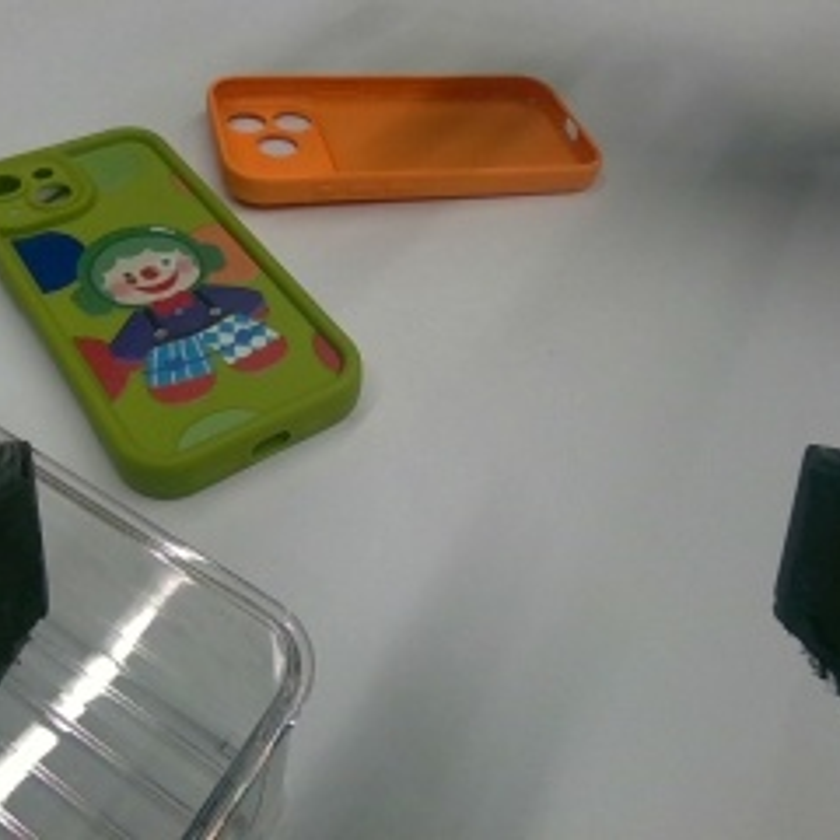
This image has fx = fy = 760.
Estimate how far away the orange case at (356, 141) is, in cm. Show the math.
Physical size ~ 15.4 cm
Edge pixels: (218, 141), (593, 141)
Apparent size = 593 - 218 = 375 px
Distance = focal length * physical size / apparent size = 760 * 15.4 / 375 = 31.2 cm
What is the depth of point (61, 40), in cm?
34.7
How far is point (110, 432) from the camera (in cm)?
19.8
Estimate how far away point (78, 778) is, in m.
0.16
